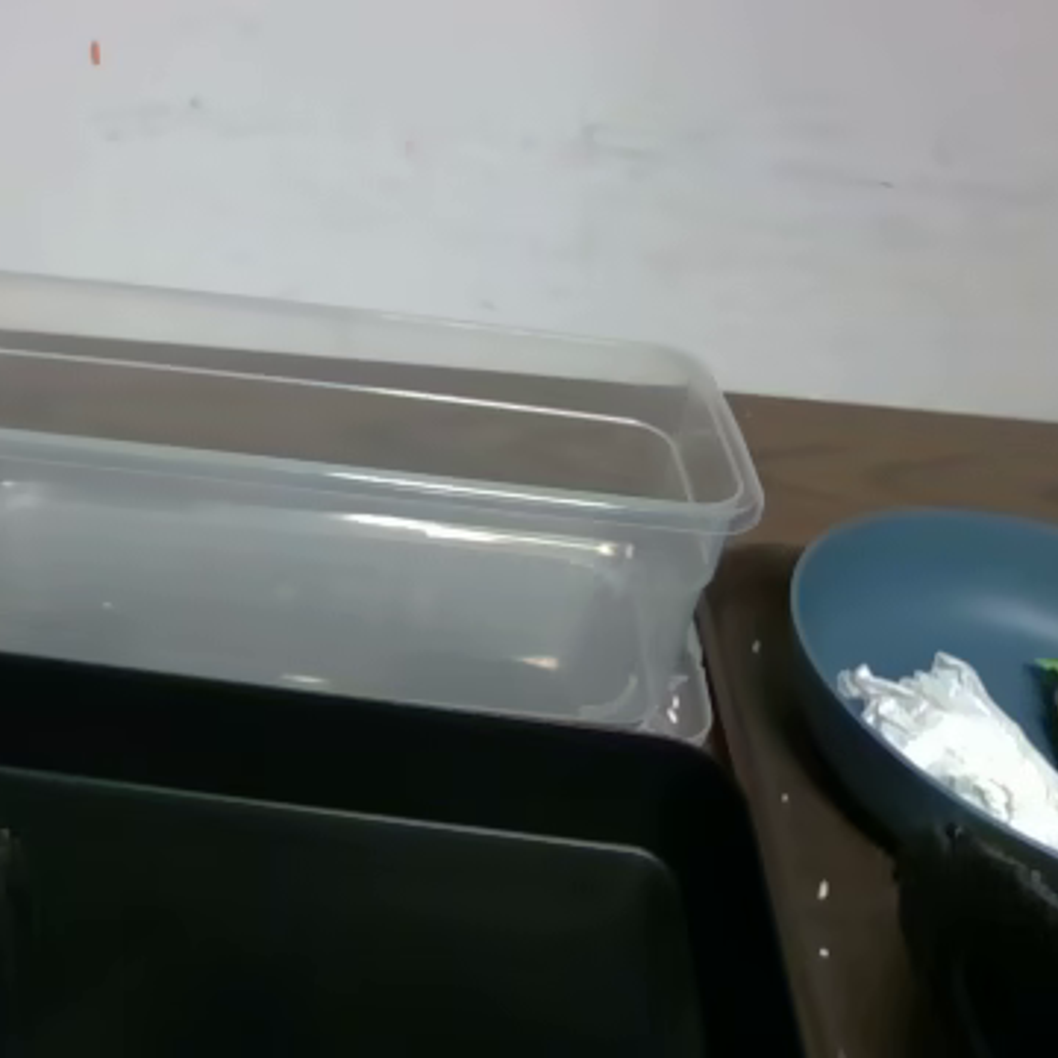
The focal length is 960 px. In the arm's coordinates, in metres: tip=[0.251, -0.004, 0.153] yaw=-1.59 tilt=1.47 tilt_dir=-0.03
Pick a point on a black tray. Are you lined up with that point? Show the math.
Black tray: pixel (345, 877)
Where the gripper would land if lowered straight down: below the picture
Gap right in the picture ≈ -0.014 m
Gap up in the picture ≈ 0.124 m
Picture right, in the arm's axes = (cos(yaw), sin(yaw)) = (cos(-1.59), sin(-1.59)) = (-0.019, -1.000)
Picture up, in the arm's axes = (-sin(yaw), cos(yaw)) = (1.000, -0.019)
Move = gap right * picture right + gap up * picture up = -0.014 * (-0.019, -1.000) + 0.124 * (1.000, -0.019) = (0.124, 0.012) m
Target = tip + move = (0.251, -0.004) + (0.124, 0.012) = (0.375, 0.008) m
Distance to move = sqrt(0.124^2 + 0.012^2) = 0.125 m
Lined up (within 0.02 m)? 0.125 >= 0.02, so no
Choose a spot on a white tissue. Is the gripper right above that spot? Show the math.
White tissue: pixel (933, 709)
Where the gripper would land if lowered straight down: below the picture
Gap right in the picture ≈ 0.169 m
Gap up in the picture ≈ 0.169 m
Picture right, in the arm's axes = (cos(yaw), sin(yaw)) = (cos(-1.59), sin(-1.59)) = (-0.019, -1.000)
Picture up, in the arm's axes = (-sin(yaw), cos(yaw)) = (1.000, -0.019)
Move = gap right * picture right + gap up * picture up = 0.169 * (-0.019, -1.000) + 0.169 * (1.000, -0.019) = (0.166, -0.172) m
Target = tip + move = (0.251, -0.004) + (0.166, -0.172) = (0.417, -0.176) m
Distance to move = sqrt(0.166^2 + (-0.172)^2) = 0.239 m
Lined up (within 0.02 m)? 0.239 >= 0.02, so no
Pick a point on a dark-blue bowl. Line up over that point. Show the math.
Dark-blue bowl: pixel (997, 589)
Where the gripper would land if lowered straight down: below the picture
Gap right in the picture ≈ 0.248 m
Gap up in the picture ≈ 0.271 m
Picture right, in the arm's axes = (cos(yaw), sin(yaw)) = (cos(-1.59), sin(-1.59)) = (-0.019, -1.000)
Picture up, in the arm's axes = (-sin(yaw), cos(yaw)) = (1.000, -0.019)
Move = gap right * picture right + gap up * picture up = 0.248 * (-0.019, -1.000) + 0.271 * (1.000, -0.019) = (0.266, -0.253) m
Target = tip + move = (0.251, -0.004) + (0.266, -0.253) = (0.517, -0.257) m
Distance to move = sqrt(0.266^2 + (-0.253)^2) = 0.367 m
Already lined up (within 0.02 m)? 0.367 >= 0.02, so no
